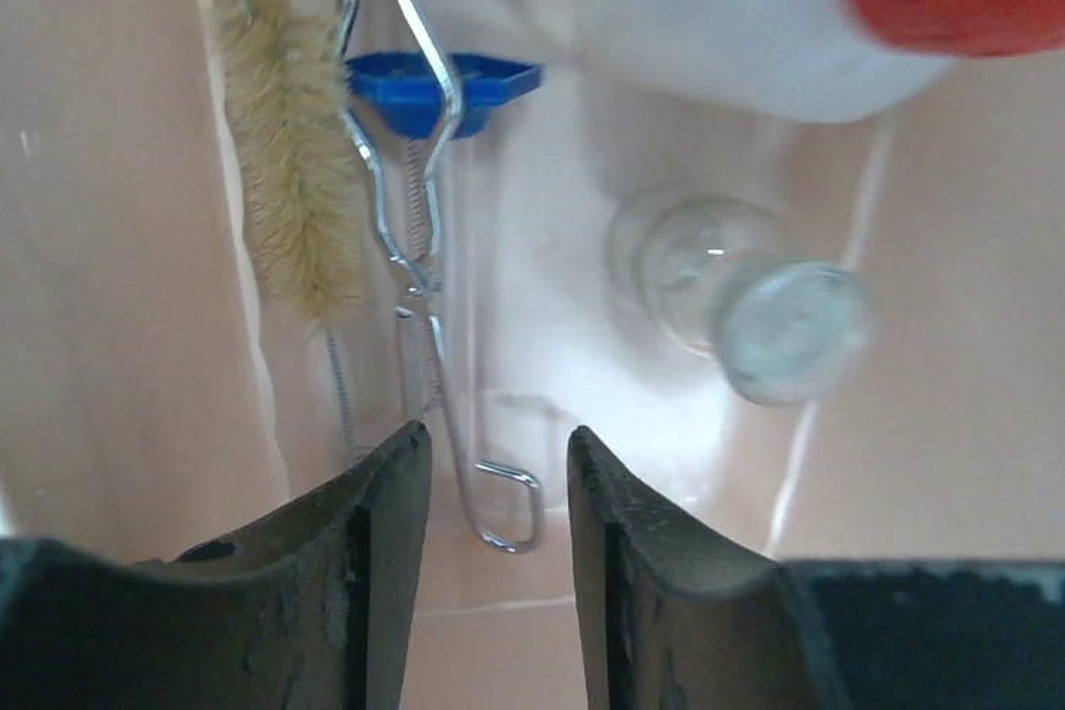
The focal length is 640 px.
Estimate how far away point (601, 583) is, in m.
0.095
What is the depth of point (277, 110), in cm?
15.0
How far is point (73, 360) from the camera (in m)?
0.093
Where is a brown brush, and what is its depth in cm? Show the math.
Position in the image: (280, 45)
Opposite edges: (241, 162), (351, 150)
Size in pixels = √((351 - 241)² + (162 - 150)²) = 111 px
Actual size ≈ 2.7 cm
Distance from the camera = focal length · actual size / size in pixels = 640 · 2.7 / 111 = 15.6 cm
